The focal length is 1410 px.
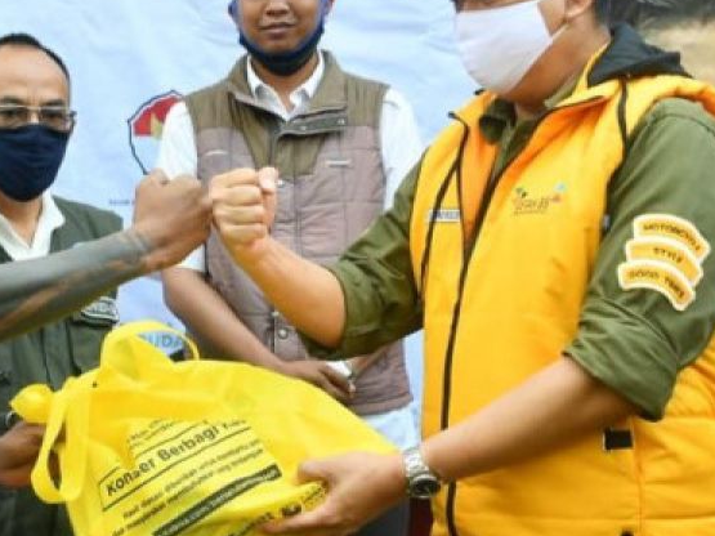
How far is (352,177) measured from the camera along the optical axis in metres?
3.58

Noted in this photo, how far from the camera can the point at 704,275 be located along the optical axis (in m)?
1.95

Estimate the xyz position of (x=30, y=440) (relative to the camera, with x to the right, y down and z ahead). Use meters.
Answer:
(-0.56, 0.30, 2.40)

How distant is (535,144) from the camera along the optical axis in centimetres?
212

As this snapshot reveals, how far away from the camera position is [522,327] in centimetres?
205

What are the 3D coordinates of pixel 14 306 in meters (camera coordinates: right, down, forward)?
(-0.52, 0.06, 2.13)

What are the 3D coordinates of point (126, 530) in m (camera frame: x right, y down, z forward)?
(-0.35, 0.40, 2.12)

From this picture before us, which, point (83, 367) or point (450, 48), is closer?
point (83, 367)

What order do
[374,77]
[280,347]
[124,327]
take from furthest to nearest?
[374,77], [280,347], [124,327]

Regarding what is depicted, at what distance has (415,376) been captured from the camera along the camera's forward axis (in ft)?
14.9

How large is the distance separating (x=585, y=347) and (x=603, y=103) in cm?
38

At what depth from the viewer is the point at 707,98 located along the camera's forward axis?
2.10 metres

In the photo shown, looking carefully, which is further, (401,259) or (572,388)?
(401,259)

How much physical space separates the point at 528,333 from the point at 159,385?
61cm

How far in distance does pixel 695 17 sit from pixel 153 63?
191 centimetres

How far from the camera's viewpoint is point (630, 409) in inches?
77.4

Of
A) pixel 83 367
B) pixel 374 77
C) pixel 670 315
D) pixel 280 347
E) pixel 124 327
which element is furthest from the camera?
pixel 374 77

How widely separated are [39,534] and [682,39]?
3.03 meters

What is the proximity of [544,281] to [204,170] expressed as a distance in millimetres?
1727

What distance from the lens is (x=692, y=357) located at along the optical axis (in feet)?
6.47

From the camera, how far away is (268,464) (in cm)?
216

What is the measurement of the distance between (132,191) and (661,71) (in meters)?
2.44

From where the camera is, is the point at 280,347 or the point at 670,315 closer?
the point at 670,315
